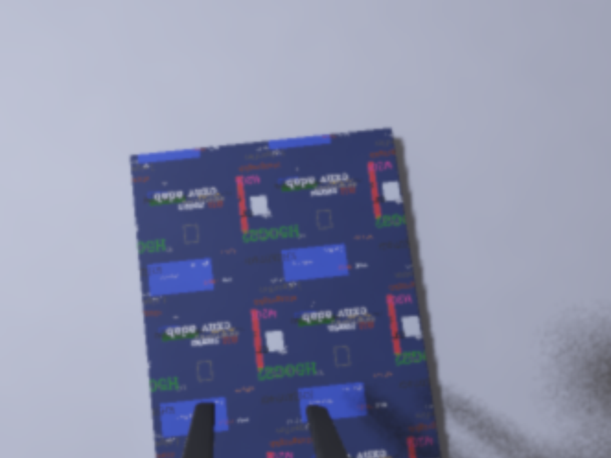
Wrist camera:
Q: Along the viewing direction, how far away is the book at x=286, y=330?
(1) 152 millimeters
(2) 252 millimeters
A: 2
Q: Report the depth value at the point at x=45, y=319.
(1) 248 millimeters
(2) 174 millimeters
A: 1
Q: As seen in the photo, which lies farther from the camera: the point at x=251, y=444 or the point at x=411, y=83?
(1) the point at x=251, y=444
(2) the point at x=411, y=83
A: 2
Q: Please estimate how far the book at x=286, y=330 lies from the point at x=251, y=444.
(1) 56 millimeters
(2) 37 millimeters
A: 1
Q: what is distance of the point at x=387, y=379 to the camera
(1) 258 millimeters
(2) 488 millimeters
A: 1
